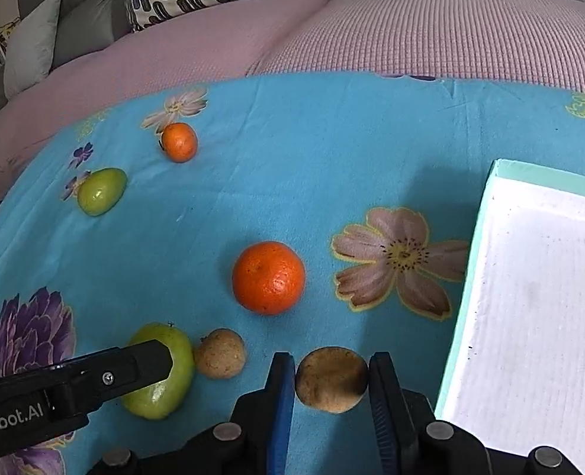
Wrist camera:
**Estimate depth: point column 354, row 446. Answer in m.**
0.139 metres

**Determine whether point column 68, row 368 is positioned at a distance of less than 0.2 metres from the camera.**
yes

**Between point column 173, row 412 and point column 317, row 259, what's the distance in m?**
0.119 metres

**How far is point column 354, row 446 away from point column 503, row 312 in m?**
0.097 metres

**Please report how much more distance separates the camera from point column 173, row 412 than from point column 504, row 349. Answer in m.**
0.028 metres

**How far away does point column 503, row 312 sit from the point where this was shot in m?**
0.154 metres

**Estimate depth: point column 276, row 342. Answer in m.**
0.183 metres

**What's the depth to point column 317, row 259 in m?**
0.210 metres

